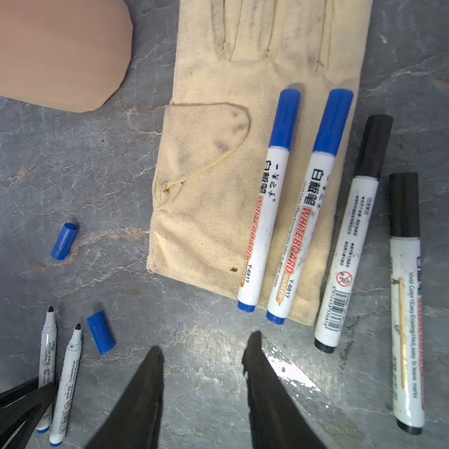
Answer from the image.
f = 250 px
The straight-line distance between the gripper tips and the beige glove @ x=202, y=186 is 12.2 centimetres.
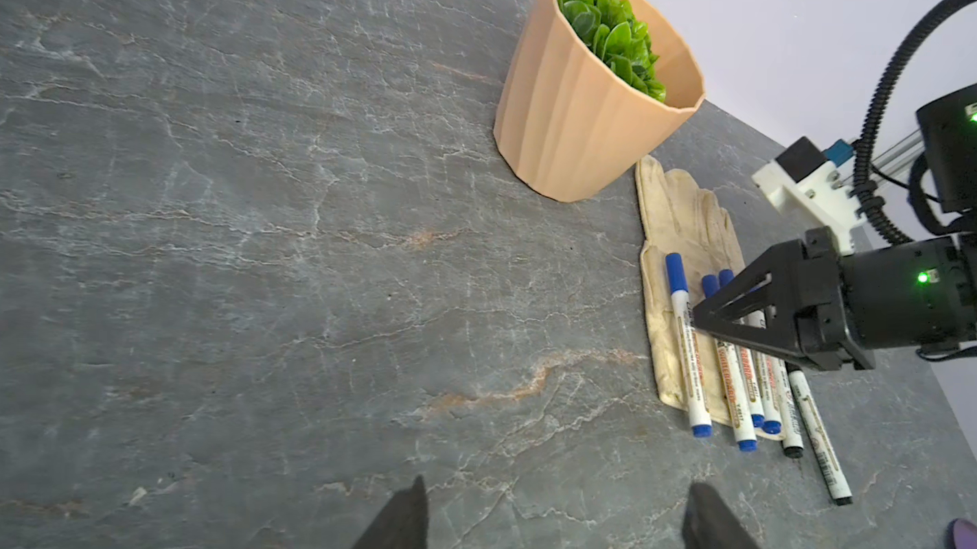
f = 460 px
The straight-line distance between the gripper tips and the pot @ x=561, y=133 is 25.6 centimetres.
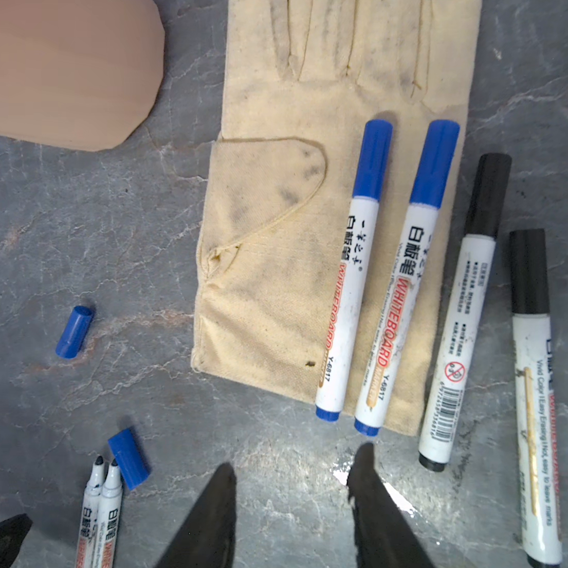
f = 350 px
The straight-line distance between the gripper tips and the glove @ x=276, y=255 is 11.9 centimetres.
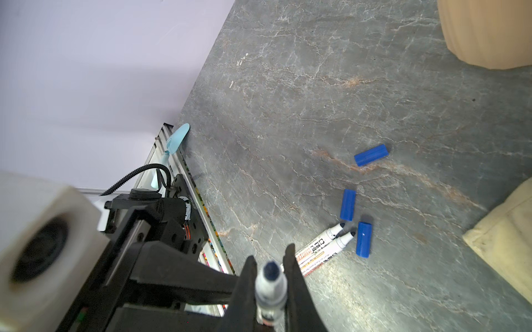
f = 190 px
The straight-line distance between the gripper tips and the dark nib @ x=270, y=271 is 3.8 centimetres.
